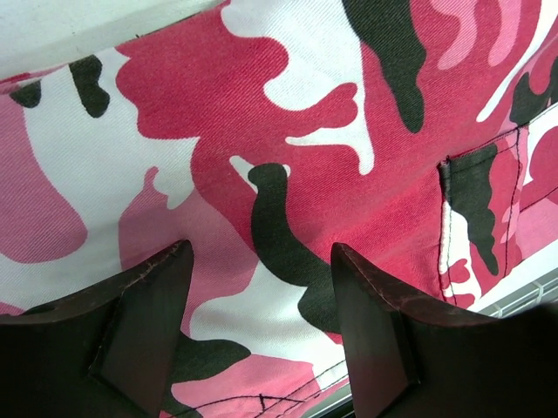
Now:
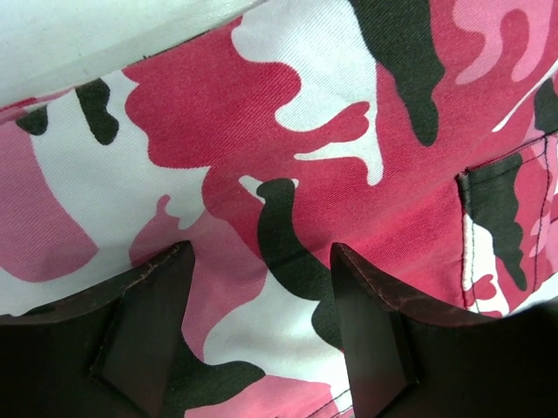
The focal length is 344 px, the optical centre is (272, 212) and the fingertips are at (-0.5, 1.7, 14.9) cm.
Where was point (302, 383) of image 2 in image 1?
[286, 362]
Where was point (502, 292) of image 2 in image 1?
[475, 276]
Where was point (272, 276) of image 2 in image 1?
[263, 265]
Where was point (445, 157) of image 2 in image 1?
[431, 142]
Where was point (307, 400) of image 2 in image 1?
[290, 377]
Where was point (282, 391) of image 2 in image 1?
[266, 369]
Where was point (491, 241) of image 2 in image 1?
[466, 227]
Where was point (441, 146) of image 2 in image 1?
[427, 132]
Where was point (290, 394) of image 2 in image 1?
[274, 372]
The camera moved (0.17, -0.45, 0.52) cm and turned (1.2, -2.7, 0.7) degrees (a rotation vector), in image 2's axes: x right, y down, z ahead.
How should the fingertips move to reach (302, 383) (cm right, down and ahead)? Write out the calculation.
Match in image 1: (286, 362)
Lens distortion: small, but the parallax is too slight for a reliable depth
Depth ≈ 17.9 cm
Right of the camera = (x - centre x) * depth / focal length = (302 - 272) * 17.9 / 344 = 1.6 cm
Down from the camera = (y - centre y) * depth / focal length = (383 - 212) * 17.9 / 344 = 8.9 cm
Offset = (right, down, depth) - fingertips = (1.6, 8.9, 17.9) - (-0.5, 1.7, 14.9) = (2.1, 7.2, 3.0) cm
Would closing now pinch that exact spot? no
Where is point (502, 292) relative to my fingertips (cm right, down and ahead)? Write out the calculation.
Match in image 1: (475, 276)
Lens distortion: small
Without the rotation = (475, 276) rotated by (-1.2, 2.7, -0.7) degrees = (499, 283)
Disparity in y = 283 - 292 = -9 px, too small to triangulate
Depth ≈ 20.1 cm
Right of the camera ≈ 13.7 cm
Down from the camera ≈ 4.7 cm
Offset = (right, down, depth) - fingertips = (13.7, 4.7, 20.1) - (-0.5, 1.7, 14.9) = (14.2, 3.0, 5.2) cm
Would closing now pinch that exact spot? no
